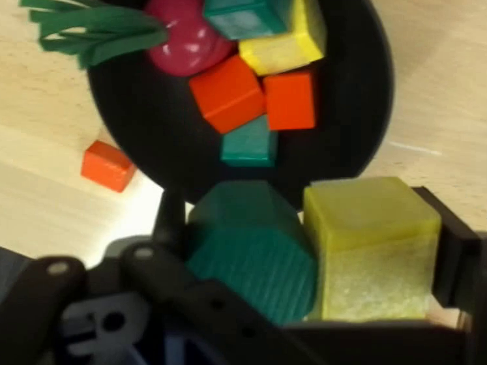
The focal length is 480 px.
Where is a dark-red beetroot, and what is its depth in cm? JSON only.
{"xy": [182, 30], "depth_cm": 25.8}
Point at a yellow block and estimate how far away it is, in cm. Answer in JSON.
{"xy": [375, 248], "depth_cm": 12.9}
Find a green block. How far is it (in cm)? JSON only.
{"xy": [251, 252], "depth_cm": 13.0}
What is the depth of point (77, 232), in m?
0.469
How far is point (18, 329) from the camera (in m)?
0.090
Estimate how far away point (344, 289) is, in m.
0.133
